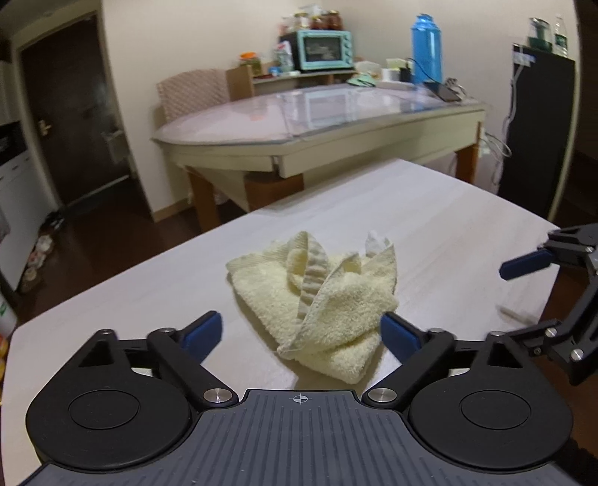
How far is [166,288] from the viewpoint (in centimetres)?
29.5

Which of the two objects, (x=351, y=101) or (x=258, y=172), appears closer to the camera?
(x=258, y=172)

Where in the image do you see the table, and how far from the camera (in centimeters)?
[467,232], 31.5 centimeters

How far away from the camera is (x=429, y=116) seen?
58.0 cm

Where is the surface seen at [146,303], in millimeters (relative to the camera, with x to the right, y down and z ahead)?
(-173, 64, 276)

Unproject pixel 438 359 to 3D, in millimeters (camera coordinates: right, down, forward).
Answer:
(44, 36, 76)

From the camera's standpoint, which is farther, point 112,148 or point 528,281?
point 112,148

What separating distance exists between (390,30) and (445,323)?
1770mm

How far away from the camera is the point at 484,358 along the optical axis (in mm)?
70

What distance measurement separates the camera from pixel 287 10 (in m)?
1.450

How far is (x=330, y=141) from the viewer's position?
0.446 meters

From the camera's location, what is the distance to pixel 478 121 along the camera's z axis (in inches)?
31.05

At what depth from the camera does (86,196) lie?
95.87 inches

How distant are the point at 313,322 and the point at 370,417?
128mm

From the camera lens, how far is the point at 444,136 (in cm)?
67.9

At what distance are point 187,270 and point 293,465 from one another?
12.23 inches

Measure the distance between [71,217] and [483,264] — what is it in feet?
10.503

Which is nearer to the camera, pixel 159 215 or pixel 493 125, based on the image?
pixel 493 125
